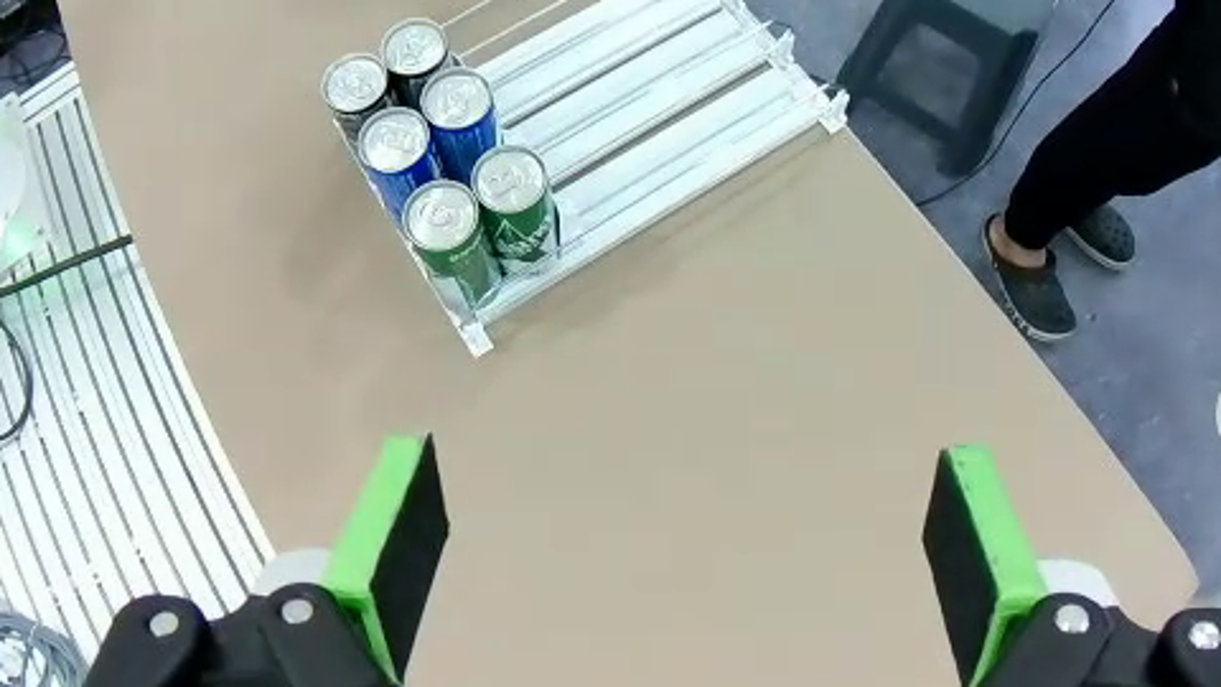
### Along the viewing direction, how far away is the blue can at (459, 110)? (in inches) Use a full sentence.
The camera is separated from the blue can at (459, 110) by 24.9 in.

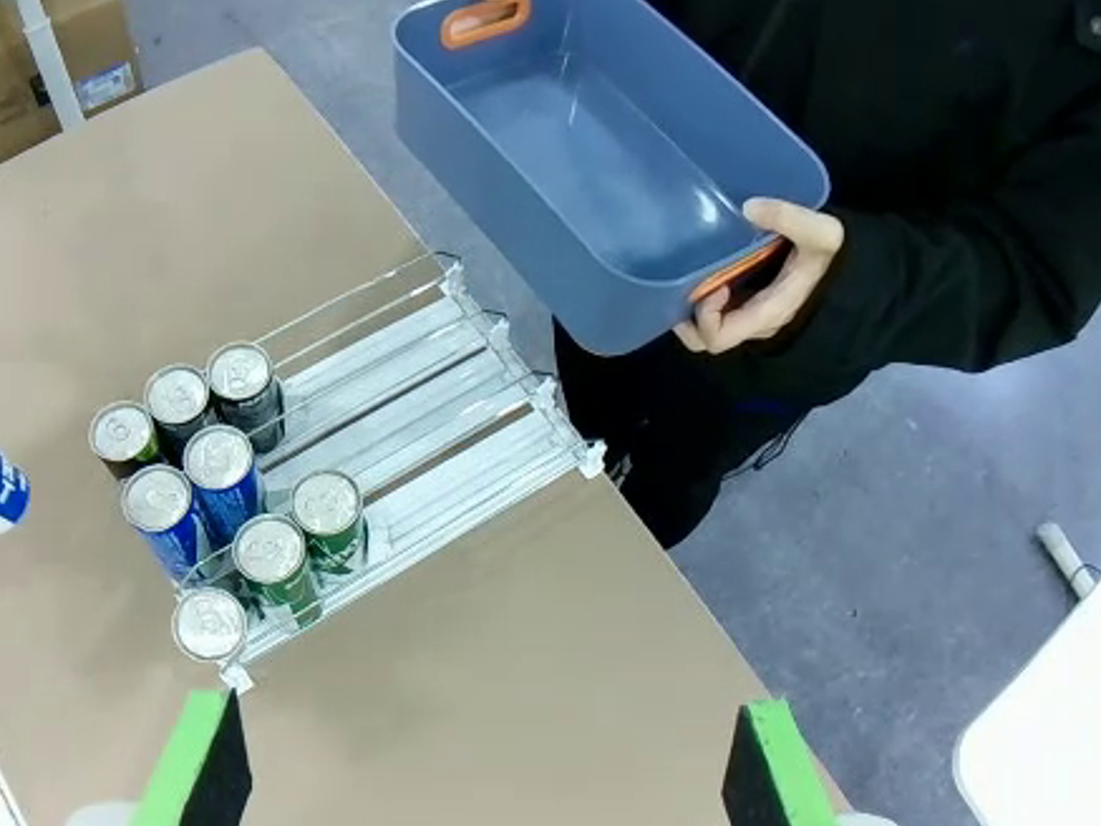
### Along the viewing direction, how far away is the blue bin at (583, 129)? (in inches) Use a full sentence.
The camera is separated from the blue bin at (583, 129) by 26.0 in.

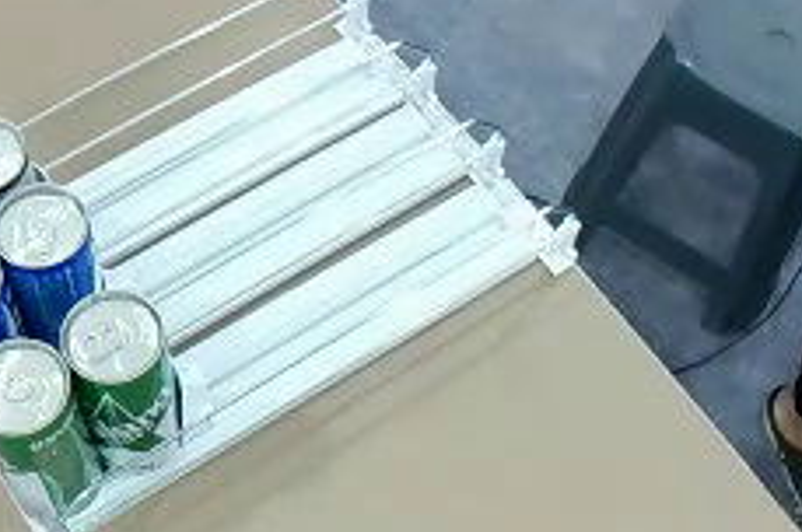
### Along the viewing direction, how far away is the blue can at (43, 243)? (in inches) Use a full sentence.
The camera is separated from the blue can at (43, 243) by 24.9 in.

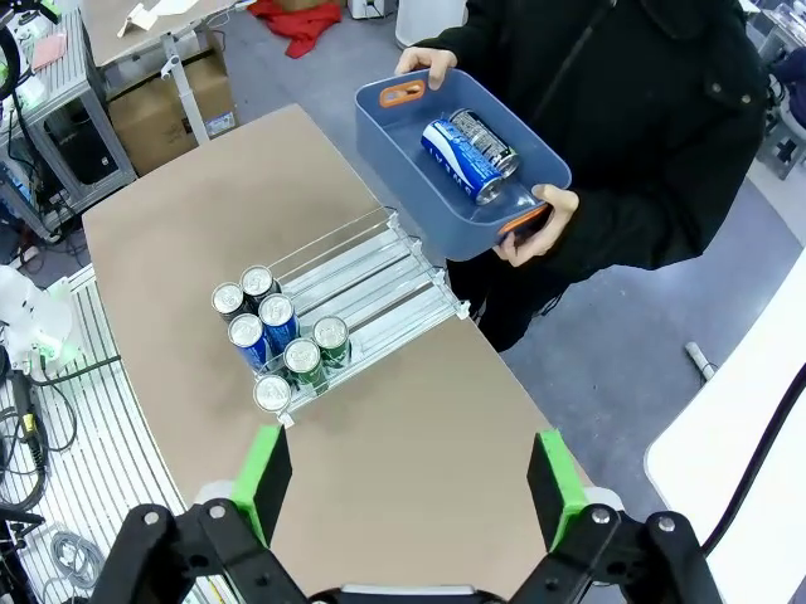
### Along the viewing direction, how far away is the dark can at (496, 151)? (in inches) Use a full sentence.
The camera is separated from the dark can at (496, 151) by 23.3 in.

